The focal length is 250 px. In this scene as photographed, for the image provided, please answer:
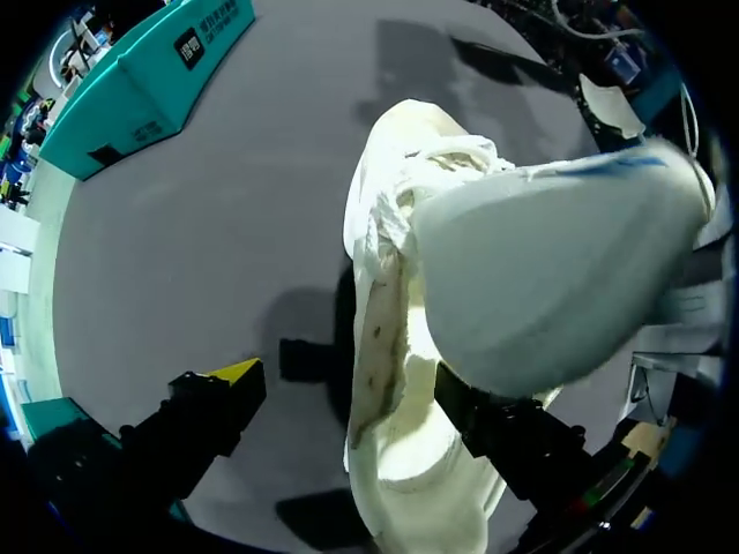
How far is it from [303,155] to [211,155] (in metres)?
0.100

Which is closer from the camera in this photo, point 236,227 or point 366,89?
point 236,227

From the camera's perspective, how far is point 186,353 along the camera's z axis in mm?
161

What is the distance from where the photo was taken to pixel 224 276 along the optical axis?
0.563ft

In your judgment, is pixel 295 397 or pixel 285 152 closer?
pixel 295 397

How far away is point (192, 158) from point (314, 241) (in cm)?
17.3

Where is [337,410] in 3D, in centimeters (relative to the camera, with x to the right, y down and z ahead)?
(-1.8, 9.8, 15.9)

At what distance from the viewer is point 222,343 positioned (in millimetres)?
164

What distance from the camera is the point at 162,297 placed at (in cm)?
16.7

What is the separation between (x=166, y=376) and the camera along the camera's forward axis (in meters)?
0.156

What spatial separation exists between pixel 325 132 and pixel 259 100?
101mm

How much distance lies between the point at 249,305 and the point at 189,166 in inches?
6.46

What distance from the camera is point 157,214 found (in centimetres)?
17.9

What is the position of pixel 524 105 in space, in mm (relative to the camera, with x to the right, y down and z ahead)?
(216, -228, 209)

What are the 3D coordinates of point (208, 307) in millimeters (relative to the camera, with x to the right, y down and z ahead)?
(-123, 25, 168)

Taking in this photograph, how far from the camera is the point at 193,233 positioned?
17.6 cm

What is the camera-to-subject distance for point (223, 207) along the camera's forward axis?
18.0 cm

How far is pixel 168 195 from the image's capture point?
18.1 centimetres

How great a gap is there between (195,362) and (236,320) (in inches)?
2.28

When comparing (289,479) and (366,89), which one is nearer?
(289,479)
